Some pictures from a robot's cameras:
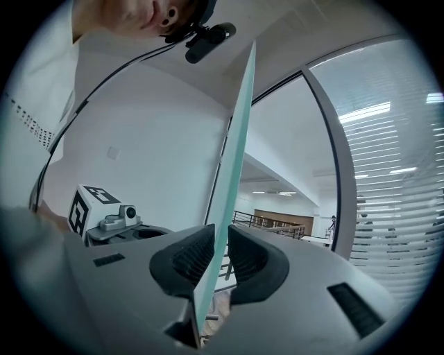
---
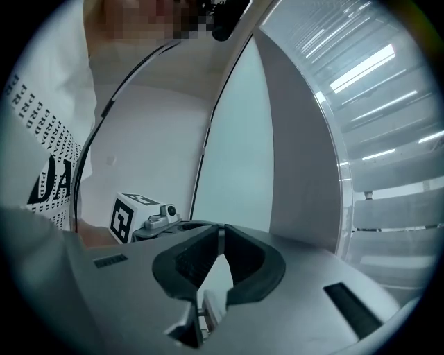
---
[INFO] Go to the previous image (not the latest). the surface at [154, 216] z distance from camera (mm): 732
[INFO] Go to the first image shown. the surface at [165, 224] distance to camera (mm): 773
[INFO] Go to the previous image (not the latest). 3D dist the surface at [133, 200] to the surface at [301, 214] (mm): 6705
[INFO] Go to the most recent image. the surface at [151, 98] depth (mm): 922
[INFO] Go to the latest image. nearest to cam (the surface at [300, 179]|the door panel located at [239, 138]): surface at [300, 179]
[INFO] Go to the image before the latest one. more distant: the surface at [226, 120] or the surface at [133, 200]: surface at [226, 120]
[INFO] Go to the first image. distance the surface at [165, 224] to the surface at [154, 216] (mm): 117
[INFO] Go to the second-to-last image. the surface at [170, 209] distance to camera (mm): 817
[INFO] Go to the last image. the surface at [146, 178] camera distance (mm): 776
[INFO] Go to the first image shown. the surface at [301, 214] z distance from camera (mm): 4736
